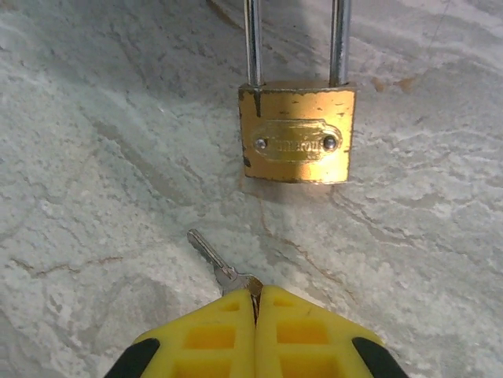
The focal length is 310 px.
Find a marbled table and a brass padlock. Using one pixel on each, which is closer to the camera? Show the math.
Marbled table: pixel (94, 157), depth: about 11.0 cm
Brass padlock: pixel (297, 134), depth: about 7.8 cm
Compare the depths: 7.8 < 11.0
Closer: brass padlock
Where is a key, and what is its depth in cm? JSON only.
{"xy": [214, 260], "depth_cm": 10.0}
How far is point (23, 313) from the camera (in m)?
0.114
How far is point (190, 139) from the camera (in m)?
0.103
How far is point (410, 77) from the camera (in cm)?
9.0
